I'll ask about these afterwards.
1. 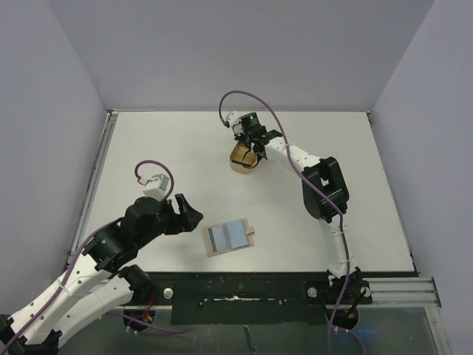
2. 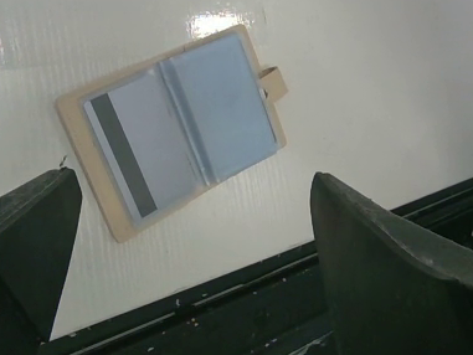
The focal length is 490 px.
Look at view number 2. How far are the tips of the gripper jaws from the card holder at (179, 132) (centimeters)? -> About 19.0 centimetres straight-line.
